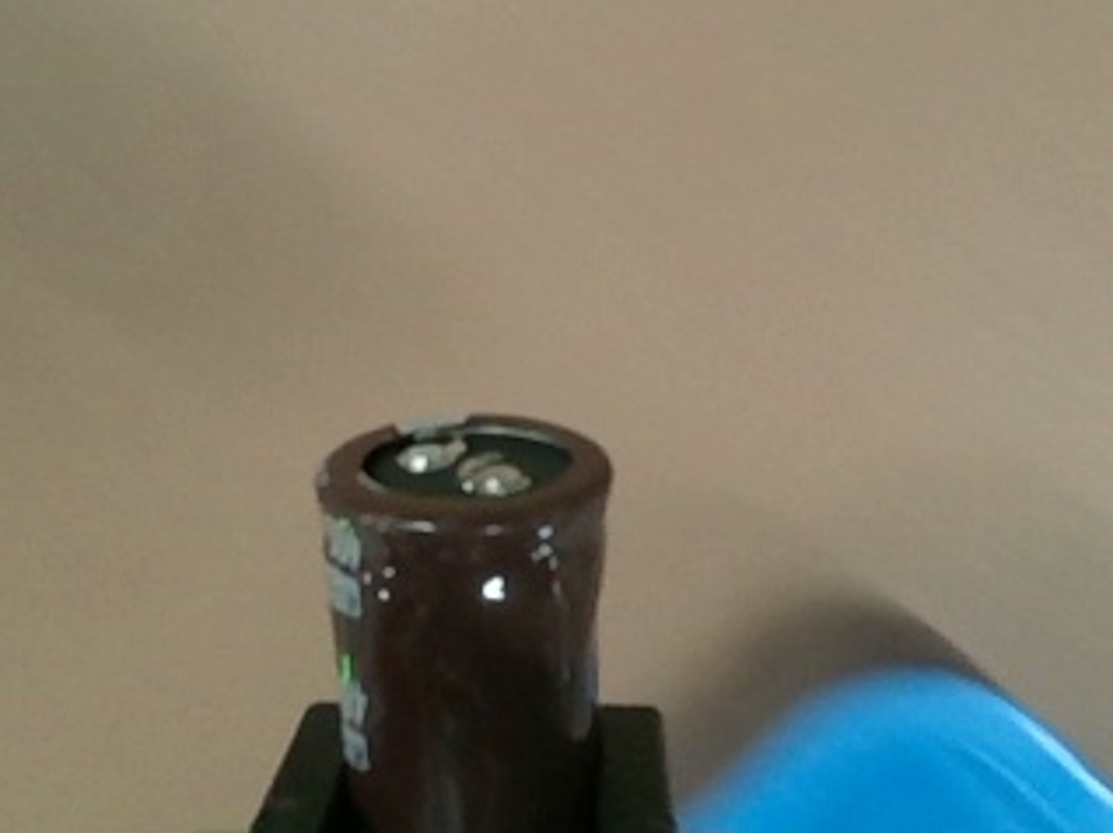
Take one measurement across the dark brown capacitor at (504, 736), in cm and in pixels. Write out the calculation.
True span ≈ 2.5 cm
Endpoints: (344, 736), (593, 736)
Span in the image = 593 − 344 = 249 px
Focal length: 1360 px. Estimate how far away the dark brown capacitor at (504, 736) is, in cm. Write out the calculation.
Distance from the camera = focal length × true span ÷ span in the image = 1360 × 2.5 ÷ 249 = 13.7 cm
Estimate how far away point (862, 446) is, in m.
0.31
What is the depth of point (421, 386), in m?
0.32
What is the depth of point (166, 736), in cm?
33.5
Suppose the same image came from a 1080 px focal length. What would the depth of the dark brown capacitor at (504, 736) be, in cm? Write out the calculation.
Distance from the camera = focal length × true span ÷ span in the image = 1080 × 2.5 ÷ 249 = 10.8 cm
